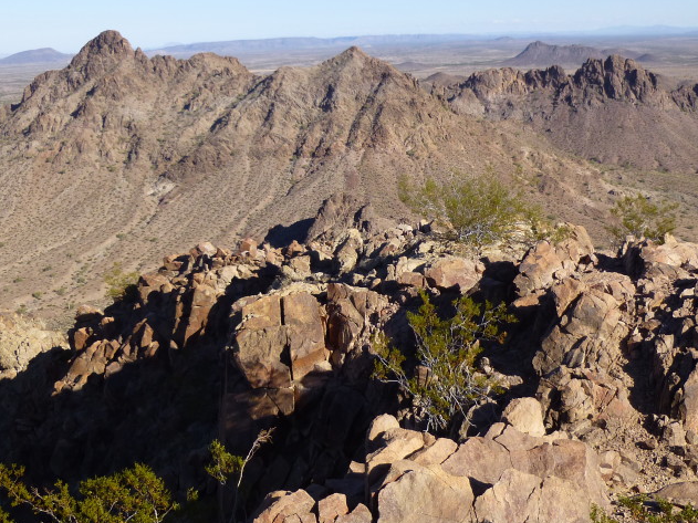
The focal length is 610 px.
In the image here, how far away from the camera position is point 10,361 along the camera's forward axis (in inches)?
1363

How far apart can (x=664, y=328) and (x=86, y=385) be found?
2595 centimetres

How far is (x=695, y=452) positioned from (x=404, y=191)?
36.2 meters

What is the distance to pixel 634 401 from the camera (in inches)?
670

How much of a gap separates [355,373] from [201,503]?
6519 mm

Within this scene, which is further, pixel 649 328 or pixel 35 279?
pixel 35 279

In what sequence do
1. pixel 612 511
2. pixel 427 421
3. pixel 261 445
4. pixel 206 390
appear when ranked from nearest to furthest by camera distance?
1. pixel 612 511
2. pixel 427 421
3. pixel 261 445
4. pixel 206 390

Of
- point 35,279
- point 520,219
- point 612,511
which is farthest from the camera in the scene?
point 35,279

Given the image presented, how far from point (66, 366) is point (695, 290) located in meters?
29.6

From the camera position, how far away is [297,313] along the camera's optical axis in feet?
77.1

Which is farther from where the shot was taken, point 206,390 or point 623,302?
point 206,390

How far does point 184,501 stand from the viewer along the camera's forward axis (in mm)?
22032

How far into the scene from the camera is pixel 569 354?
1823cm

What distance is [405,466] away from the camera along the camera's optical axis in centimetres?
1315

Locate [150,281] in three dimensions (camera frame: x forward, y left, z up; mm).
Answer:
(35891, 11026, -1066)

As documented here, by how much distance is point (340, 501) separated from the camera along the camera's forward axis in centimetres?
1294

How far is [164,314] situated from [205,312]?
3.30 metres

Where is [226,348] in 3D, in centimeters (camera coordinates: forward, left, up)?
(2371, 451, -324)

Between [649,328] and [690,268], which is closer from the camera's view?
[649,328]

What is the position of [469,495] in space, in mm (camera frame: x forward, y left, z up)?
(12622, -2494, -4776)

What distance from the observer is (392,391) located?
2039 centimetres

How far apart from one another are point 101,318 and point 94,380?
6.60m

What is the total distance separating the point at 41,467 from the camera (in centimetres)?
2927
